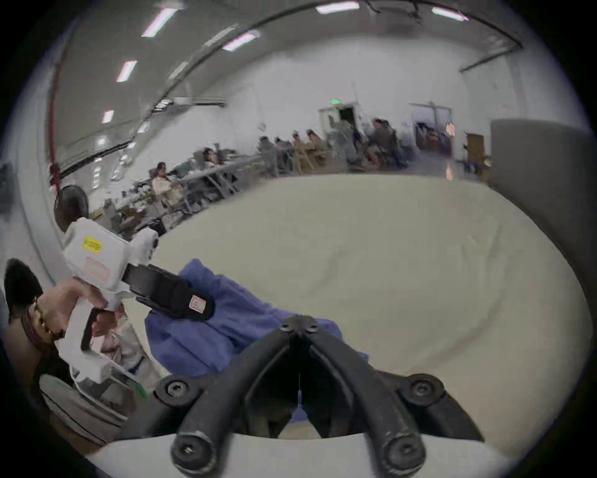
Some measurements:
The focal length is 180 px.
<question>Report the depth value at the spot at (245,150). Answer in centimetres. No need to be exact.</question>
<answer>~772 centimetres</answer>
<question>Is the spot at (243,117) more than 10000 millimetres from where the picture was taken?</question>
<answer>no</answer>
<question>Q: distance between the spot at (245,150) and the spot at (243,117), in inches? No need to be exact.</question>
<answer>~67 inches</answer>
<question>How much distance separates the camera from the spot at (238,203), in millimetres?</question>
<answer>~1079 millimetres</answer>
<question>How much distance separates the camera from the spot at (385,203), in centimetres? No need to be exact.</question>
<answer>~69 centimetres</answer>
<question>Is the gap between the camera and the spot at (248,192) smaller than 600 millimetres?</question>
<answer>no</answer>
